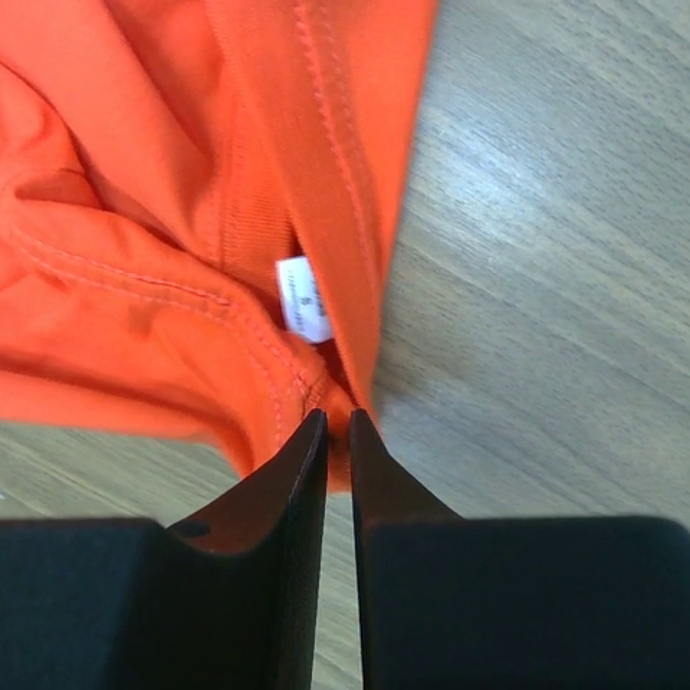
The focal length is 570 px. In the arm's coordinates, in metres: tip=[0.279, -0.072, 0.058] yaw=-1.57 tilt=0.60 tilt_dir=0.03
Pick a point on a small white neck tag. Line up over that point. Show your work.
Small white neck tag: at (302, 305)
Spot straight below the gripper: (343, 388)
Offset right in the image ≈ -0.011 m
Offset up in the image ≈ 0.026 m
Image right, in the arm's axes = (cos(yaw), sin(yaw)) = (cos(-1.57), sin(-1.57)) = (0.001, -1.000)
Image up, in the arm's axes = (-sin(yaw), cos(yaw)) = (1.000, 0.001)
Move = offset right · image right + offset up · image up = -0.011 · (0.001, -1.000) + 0.026 · (1.000, 0.001) = (0.026, 0.011) m
Target = tip + move = (0.279, -0.072) + (0.026, 0.011) = (0.305, -0.061) m
Distance to move = √(0.026² + 0.011²) = 0.028 m
Already lined up (within 0.02 m)? 0.028 ≥ 0.02, so no
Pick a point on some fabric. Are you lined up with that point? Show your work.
Fabric: at (117, 161)
Spot straight below the gripper: (343, 388)
Offset right in the image ≈ -0.064 m
Offset up in the image ≈ 0.068 m
Image right, in the arm's axes = (cos(yaw), sin(yaw)) = (cos(-1.57), sin(-1.57)) = (0.001, -1.000)
Image up, in the arm's axes = (-sin(yaw), cos(yaw)) = (1.000, 0.001)
Move = offset right · image right + offset up · image up = -0.064 · (0.001, -1.000) + 0.068 · (1.000, 0.001) = (0.068, 0.064) m
Target = tip + move = (0.279, -0.072) + (0.068, 0.064) = (0.347, -0.008) m
Distance to move = √(0.068² + 0.064²) = 0.093 m
Lined up (within 0.02 m)? 0.093 ≥ 0.02, so no
